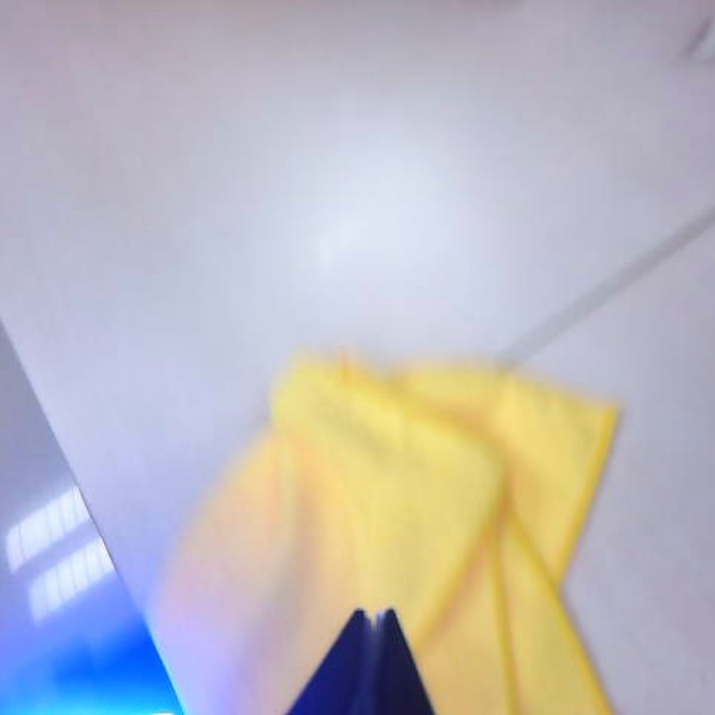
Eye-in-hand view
the rag depth along approach from fingertips	0.151 m.
the rag lateral displacement from the gripper axis	0.003 m to the right.
